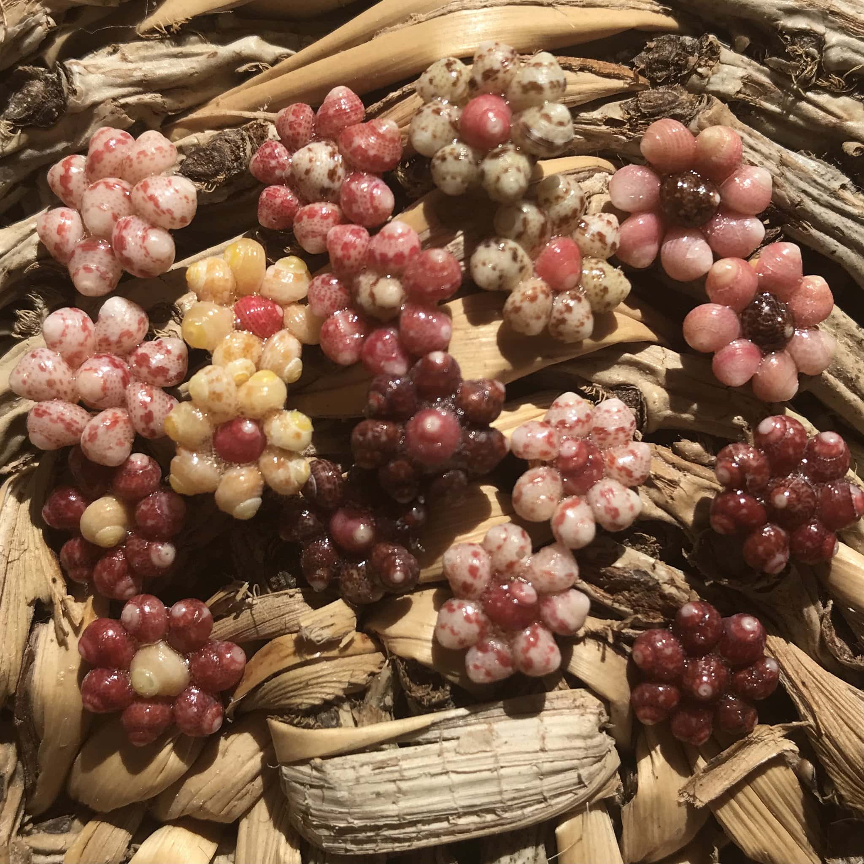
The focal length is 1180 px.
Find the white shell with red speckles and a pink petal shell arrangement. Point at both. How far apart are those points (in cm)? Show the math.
White shell with red speckles: pixel (166, 201), depth ≈ 8.6 cm
Pink petal shell arrangement: pixel (99, 381), depth ≈ 8.5 cm
Gap in the image plane ≈ 1.4 cm
Depth gap = 8.6 - 8.5 = 0.1 cm
Distance = √(gap in the image plane² + depth gap²) = √(1.4² + 0.1²) = 1.4 cm
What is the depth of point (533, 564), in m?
0.084
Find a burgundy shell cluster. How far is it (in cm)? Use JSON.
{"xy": [703, 674], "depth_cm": 8.5}
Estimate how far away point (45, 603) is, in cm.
9.2
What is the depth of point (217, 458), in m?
0.084
